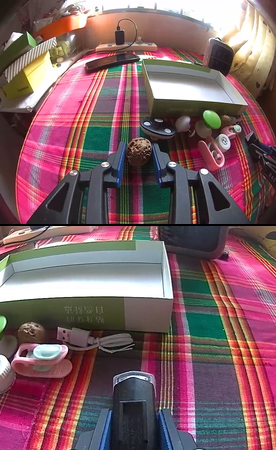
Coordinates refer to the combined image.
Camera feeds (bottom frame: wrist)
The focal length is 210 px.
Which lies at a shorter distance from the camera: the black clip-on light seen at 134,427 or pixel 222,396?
It looks like the black clip-on light seen at 134,427 is nearer.
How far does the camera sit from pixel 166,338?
0.177 m, roughly.
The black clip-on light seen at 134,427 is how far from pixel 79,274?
Estimated: 0.222 m.
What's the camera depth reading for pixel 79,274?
Its depth is about 0.263 m.
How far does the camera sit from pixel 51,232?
About 0.435 m from the camera.
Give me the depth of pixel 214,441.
Somewhere near 0.112 m.
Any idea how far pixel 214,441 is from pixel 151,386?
I get 0.054 m.
